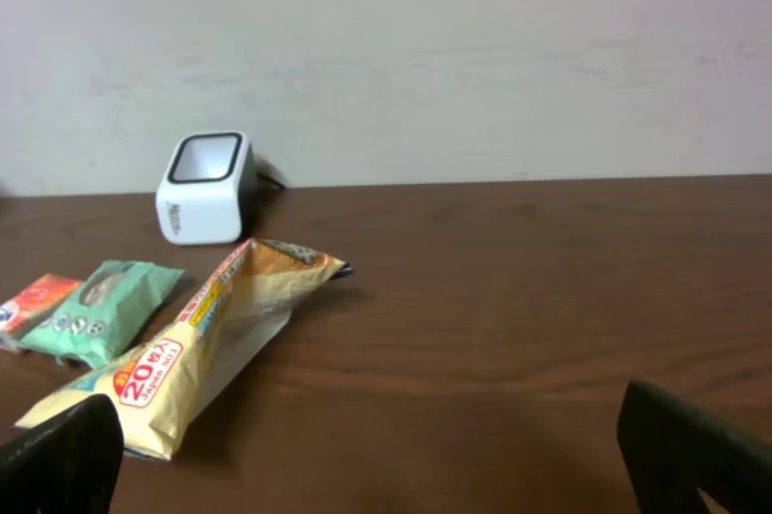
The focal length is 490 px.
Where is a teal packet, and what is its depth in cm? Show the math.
Pixel: (91, 326)
Endpoints: (58, 358), (157, 265)
Size in the image = √((157 - 58)² + (358 - 265)²) = 136 px
Actual size ≈ 10.2 cm
Distance from the camera = focal length · actual size / size in the image = 490 · 10.2 / 136 = 36.8 cm
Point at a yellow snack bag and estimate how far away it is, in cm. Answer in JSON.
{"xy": [169, 377], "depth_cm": 24.8}
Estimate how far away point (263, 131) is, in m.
0.605
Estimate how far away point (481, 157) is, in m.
0.591
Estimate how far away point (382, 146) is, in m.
0.598
